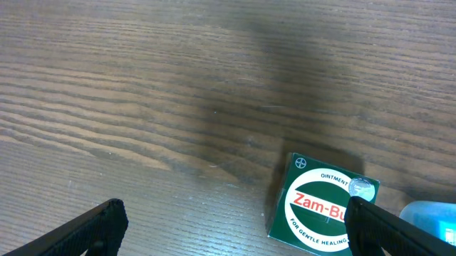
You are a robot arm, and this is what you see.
the green Zam-Buk box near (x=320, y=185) left/right of gripper: right
the green Zam-Buk box camera depth (millimetres): 162
